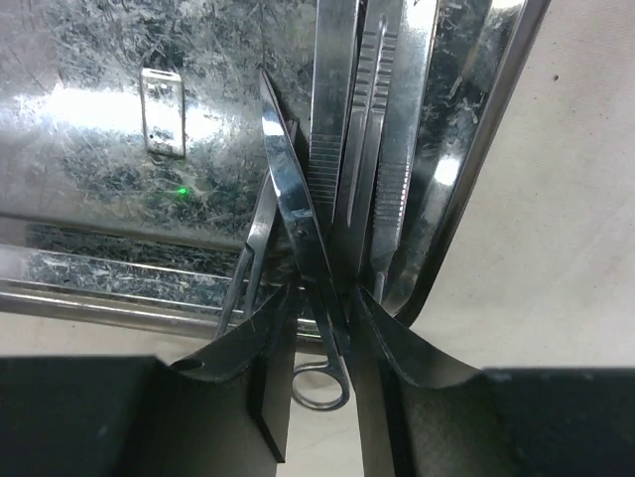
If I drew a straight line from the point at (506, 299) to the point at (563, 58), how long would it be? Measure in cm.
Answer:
8.7
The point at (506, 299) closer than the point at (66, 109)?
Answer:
No.
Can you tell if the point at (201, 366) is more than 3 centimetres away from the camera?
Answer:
Yes.
